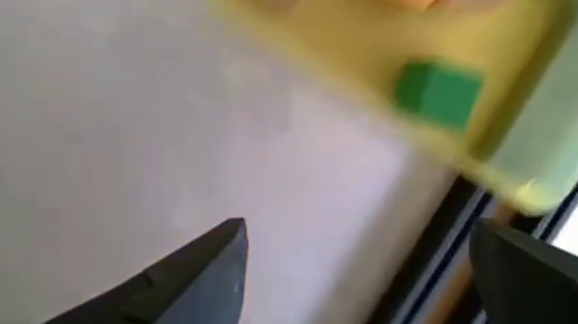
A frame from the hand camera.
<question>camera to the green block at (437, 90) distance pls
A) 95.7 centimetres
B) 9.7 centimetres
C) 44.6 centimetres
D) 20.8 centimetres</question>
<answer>D)</answer>
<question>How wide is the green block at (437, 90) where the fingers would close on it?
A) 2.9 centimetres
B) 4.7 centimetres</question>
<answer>A)</answer>
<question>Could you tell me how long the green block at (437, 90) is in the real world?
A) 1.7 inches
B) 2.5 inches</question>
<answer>A)</answer>
